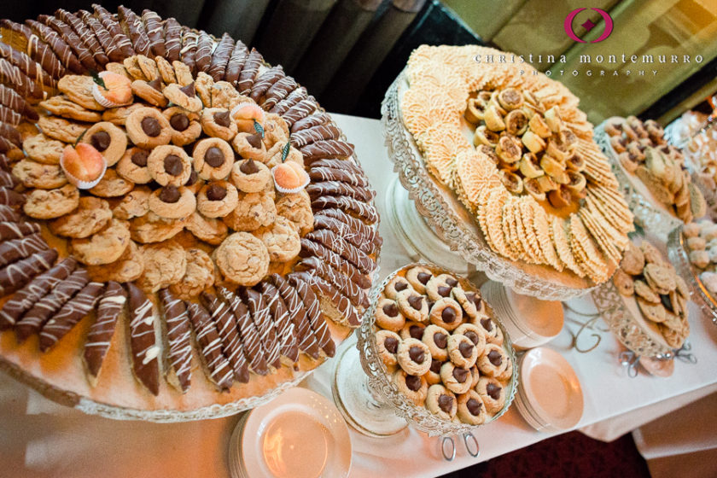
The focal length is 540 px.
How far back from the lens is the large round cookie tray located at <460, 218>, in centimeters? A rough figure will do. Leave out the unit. 76
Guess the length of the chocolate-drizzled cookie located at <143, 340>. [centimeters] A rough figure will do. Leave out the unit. 11
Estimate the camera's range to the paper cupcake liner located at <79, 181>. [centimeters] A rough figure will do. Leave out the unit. 53
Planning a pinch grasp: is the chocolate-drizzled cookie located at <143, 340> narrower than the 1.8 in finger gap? Yes.
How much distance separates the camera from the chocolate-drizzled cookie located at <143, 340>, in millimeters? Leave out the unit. 508
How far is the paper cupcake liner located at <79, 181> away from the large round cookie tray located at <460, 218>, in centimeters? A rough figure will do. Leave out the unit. 48
